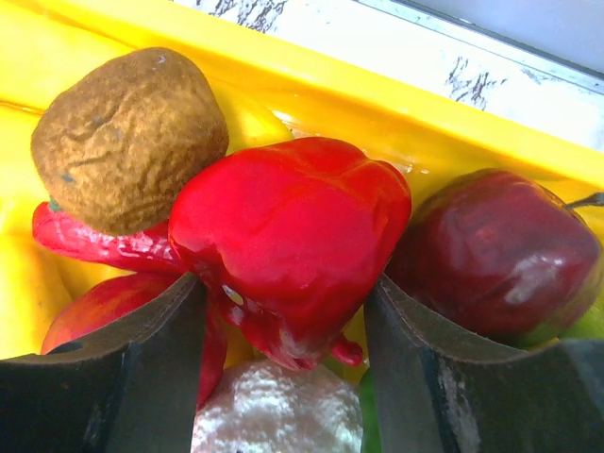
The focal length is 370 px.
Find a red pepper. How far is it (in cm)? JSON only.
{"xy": [288, 226], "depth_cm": 10.3}
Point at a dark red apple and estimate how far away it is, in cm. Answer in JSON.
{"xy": [494, 252], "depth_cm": 12.4}
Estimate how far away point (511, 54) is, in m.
0.221
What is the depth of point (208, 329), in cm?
14.0
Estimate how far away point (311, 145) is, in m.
0.133
